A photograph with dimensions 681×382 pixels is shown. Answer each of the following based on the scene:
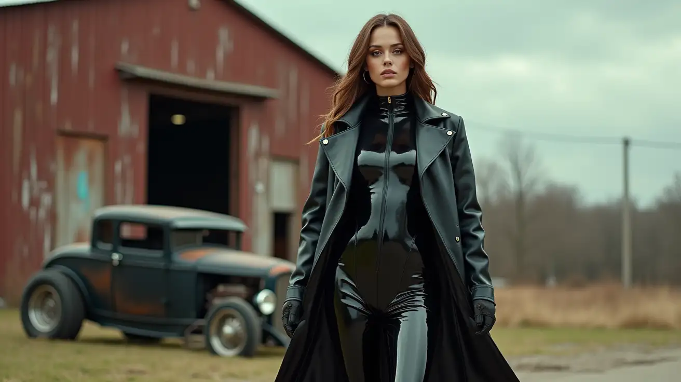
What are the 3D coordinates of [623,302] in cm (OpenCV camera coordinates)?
(534, 210, 1759)

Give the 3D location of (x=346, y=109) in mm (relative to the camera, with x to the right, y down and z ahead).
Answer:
(30, -370, 4250)

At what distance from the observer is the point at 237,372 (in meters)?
8.84

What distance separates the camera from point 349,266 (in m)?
3.90

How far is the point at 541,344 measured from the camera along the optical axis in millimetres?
12461

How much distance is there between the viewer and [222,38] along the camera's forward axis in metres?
22.3

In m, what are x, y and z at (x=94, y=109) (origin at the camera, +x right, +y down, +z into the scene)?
(-5.13, -1.70, 19.44)

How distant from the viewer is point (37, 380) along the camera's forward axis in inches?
302

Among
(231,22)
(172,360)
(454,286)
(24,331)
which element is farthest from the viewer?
(231,22)

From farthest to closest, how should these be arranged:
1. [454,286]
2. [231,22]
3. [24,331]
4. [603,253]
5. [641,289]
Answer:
[603,253]
[231,22]
[641,289]
[24,331]
[454,286]

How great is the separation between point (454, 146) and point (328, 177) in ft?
1.87

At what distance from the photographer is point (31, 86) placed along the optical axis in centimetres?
1831

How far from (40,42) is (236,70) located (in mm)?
5283

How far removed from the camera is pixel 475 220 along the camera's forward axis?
13.1 feet

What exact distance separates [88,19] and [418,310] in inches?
668

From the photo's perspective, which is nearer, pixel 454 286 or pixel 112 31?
pixel 454 286

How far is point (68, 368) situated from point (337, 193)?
547 centimetres

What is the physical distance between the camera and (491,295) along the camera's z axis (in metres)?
3.94

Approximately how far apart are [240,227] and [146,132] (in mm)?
8834

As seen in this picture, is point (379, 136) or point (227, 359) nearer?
point (379, 136)

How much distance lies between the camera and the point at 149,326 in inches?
446

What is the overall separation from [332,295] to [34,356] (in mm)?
6311

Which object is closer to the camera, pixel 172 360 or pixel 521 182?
pixel 172 360
